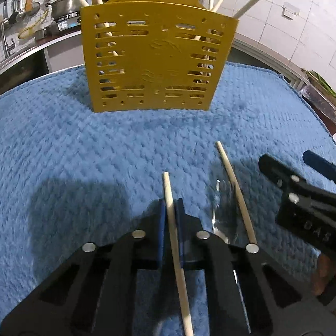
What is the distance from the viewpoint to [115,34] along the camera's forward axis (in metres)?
0.099

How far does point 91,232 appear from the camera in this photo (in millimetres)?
105

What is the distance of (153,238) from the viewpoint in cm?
7.8

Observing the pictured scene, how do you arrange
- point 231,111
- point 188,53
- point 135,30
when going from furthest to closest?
point 231,111, point 188,53, point 135,30

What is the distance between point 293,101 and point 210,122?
335 mm

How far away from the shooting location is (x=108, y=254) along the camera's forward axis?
6.8 cm

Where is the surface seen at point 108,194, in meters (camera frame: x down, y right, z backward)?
(0.021, -0.048, -0.123)

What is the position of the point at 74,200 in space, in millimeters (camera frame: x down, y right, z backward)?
(27, -78, -115)

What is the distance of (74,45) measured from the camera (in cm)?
59.2

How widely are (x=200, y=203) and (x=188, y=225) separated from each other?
44 mm

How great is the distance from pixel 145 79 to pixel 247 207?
0.538ft

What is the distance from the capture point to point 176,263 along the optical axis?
0.100 meters

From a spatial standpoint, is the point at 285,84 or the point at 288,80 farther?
the point at 288,80

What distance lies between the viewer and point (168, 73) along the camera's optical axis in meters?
0.146

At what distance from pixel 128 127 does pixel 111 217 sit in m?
0.095

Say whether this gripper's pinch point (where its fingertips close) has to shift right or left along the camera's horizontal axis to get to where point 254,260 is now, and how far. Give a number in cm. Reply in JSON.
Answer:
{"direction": "right", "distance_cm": 3.8}

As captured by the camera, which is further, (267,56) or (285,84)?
(267,56)

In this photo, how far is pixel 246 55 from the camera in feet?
2.373

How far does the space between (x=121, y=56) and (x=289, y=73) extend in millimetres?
960

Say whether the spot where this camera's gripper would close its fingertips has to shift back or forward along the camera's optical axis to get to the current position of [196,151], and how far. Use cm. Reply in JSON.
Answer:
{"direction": "forward", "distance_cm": 2.7}

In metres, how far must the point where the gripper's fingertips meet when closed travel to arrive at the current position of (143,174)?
0.036

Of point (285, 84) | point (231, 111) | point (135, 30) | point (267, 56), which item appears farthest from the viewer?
point (267, 56)

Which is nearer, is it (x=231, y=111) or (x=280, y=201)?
(x=280, y=201)

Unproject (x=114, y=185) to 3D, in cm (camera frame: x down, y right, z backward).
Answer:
(1.5, -4.4, -12.8)

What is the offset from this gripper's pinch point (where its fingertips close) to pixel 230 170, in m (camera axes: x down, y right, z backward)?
(-0.030, 0.059, -0.015)

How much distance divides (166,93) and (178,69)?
3.3cm

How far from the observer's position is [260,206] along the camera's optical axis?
0.443 feet
